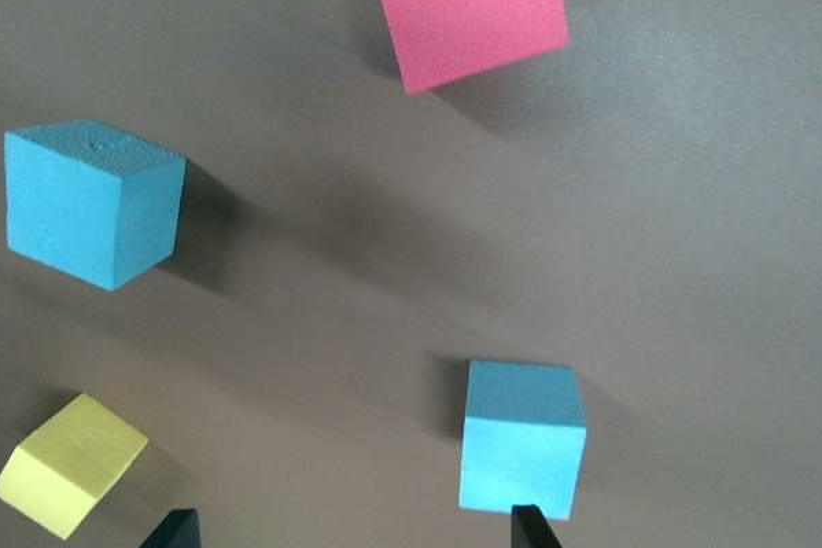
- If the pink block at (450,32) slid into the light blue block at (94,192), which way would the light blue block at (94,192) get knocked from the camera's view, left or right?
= left
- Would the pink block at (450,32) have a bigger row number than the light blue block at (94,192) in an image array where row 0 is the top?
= no
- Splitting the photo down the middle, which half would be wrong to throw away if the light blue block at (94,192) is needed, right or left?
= left
